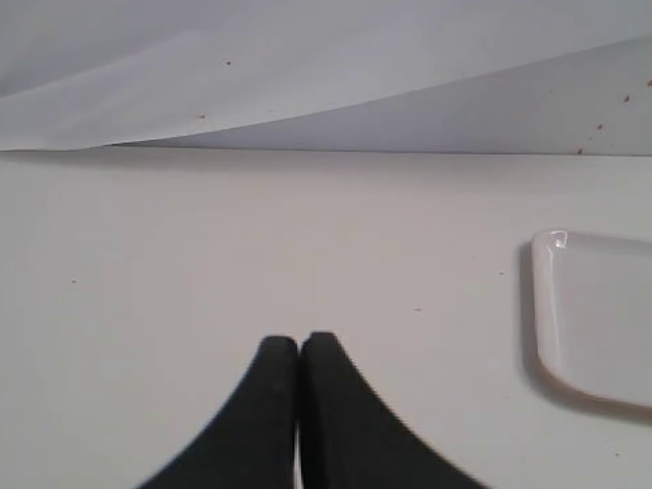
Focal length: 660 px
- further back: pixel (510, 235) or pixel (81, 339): Pixel (510, 235).
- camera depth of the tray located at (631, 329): 44 centimeters.
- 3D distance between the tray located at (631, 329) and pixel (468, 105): 29 centimeters.
